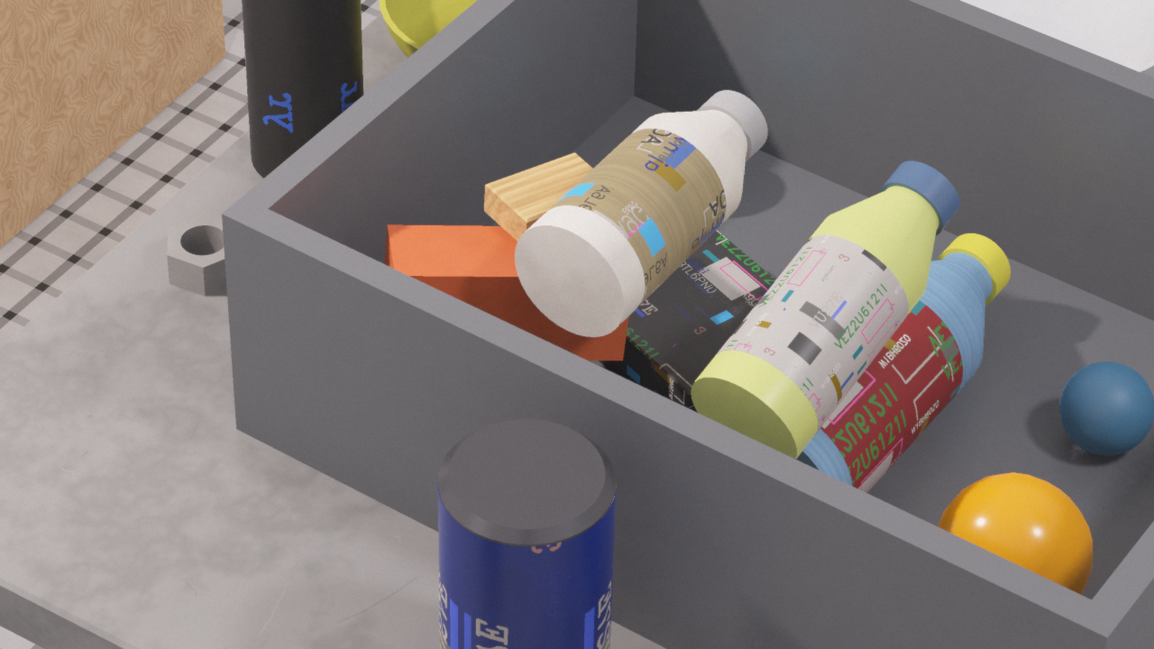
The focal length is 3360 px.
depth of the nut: 1.49 meters
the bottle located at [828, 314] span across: 0.05 meters
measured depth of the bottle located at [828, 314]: 1.31 meters
